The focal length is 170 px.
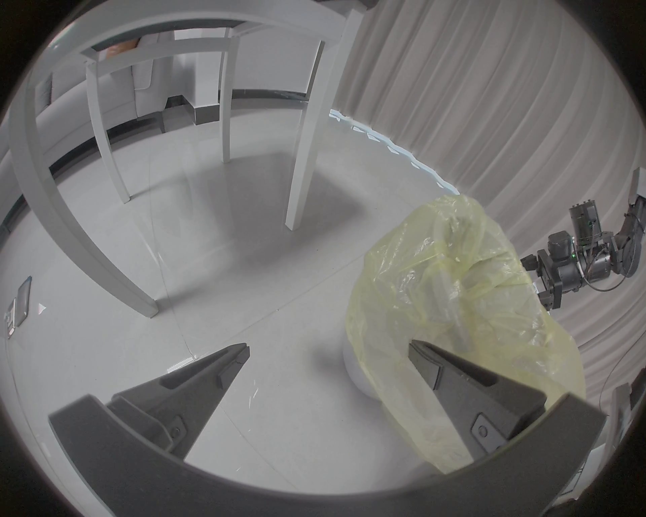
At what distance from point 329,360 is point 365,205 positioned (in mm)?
460

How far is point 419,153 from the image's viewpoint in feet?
3.425

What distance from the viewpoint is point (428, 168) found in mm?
1071

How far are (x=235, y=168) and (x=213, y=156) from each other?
13.0 centimetres

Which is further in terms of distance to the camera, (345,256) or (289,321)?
(345,256)

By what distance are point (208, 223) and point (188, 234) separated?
0.166 ft

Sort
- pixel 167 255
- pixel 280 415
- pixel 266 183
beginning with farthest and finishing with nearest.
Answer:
pixel 266 183
pixel 167 255
pixel 280 415

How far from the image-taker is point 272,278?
32.0cm

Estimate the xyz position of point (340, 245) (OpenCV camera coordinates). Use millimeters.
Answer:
(42, -33, 413)

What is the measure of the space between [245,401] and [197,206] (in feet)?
1.390

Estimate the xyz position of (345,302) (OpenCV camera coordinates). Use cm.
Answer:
(4.3, 8.4, 33.5)

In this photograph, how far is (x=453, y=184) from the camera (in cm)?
100.5

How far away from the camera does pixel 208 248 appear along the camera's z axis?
1.028ft

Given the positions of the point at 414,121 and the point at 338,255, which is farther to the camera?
the point at 414,121

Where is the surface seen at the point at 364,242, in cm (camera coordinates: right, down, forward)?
(10.7, -4.4, 44.3)

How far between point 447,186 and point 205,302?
1.455m

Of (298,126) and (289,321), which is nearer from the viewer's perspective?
(289,321)

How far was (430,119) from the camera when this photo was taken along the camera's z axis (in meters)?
0.887

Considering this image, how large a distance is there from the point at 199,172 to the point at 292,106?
137.6cm

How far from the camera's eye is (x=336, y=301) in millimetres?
330

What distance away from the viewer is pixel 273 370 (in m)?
0.234

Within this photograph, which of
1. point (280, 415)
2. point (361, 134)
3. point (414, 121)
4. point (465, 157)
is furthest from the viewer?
point (361, 134)

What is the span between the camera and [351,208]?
0.514m
